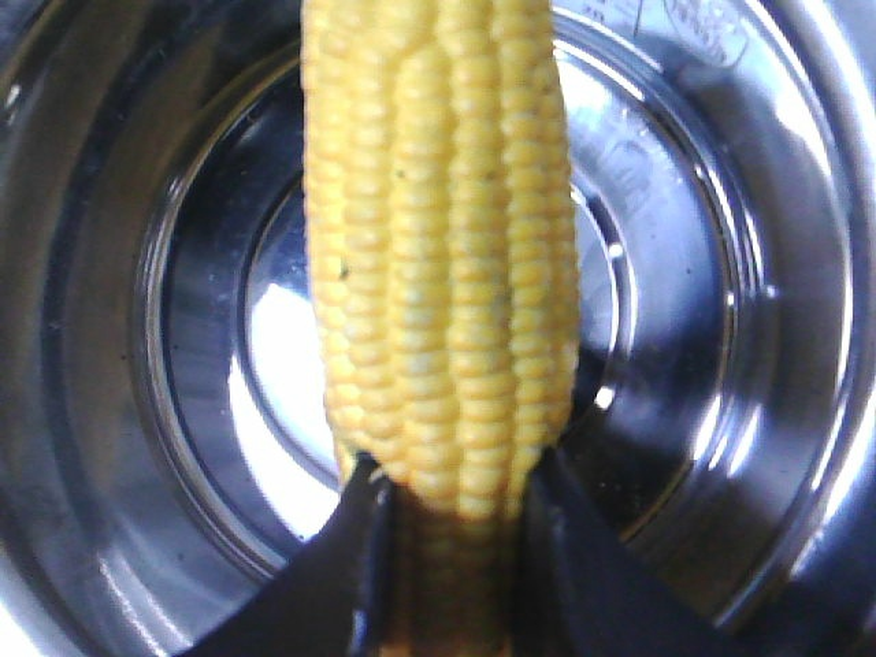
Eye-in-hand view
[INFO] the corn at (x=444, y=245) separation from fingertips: 2.0 inches
